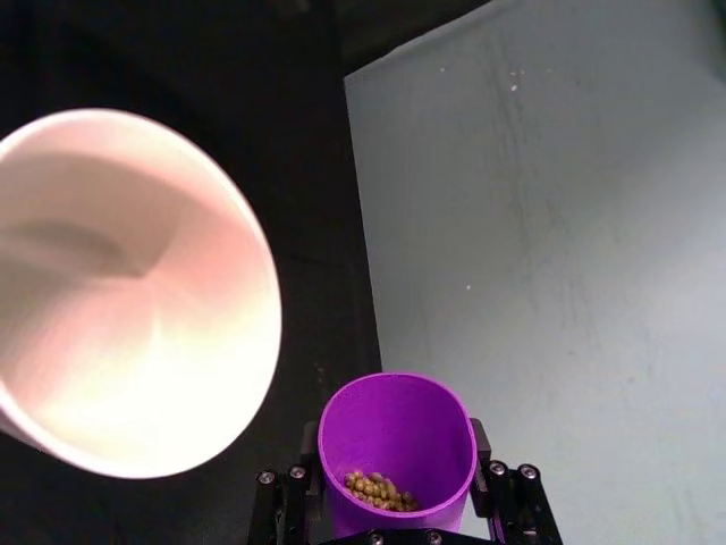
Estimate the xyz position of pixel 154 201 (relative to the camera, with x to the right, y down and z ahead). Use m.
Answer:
(-0.097, -0.034, 0.209)

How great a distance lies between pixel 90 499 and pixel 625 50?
86.1cm

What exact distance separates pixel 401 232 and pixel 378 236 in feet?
0.154

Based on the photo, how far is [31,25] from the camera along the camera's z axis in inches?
9.06

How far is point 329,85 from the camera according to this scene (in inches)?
20.65

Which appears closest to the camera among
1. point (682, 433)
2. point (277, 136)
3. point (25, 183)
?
point (25, 183)

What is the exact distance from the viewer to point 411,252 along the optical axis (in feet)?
2.688

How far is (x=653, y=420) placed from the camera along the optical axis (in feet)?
2.037

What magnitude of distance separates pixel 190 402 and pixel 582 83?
30.34 inches

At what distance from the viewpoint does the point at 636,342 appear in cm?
64.1

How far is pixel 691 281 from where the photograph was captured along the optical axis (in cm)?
62.1

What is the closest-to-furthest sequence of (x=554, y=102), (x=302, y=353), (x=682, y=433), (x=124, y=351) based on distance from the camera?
(x=124, y=351), (x=302, y=353), (x=682, y=433), (x=554, y=102)

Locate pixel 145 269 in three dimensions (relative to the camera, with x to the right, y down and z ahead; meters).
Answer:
(-0.113, -0.002, 0.233)

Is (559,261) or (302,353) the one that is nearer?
(302,353)

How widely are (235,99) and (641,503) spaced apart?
28.45 inches

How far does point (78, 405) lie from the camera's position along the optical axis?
19.3 cm

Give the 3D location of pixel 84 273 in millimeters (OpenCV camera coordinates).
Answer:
(-131, 0, 210)

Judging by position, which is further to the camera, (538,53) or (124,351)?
(538,53)

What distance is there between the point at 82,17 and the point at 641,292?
28.04 inches

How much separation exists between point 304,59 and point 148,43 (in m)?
0.217

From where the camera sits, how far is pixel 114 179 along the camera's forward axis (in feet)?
0.621

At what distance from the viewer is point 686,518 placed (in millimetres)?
593

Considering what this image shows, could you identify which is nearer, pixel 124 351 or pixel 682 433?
pixel 124 351
